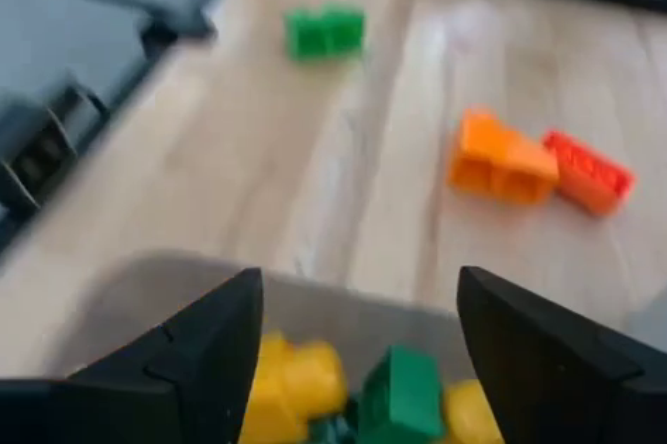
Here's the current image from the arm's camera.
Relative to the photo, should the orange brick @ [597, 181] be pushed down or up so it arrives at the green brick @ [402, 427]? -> down
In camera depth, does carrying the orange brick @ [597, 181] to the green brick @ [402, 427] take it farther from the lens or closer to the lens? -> closer
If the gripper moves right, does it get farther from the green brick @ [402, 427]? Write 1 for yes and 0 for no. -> 0
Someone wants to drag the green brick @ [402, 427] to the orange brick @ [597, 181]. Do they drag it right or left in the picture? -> right
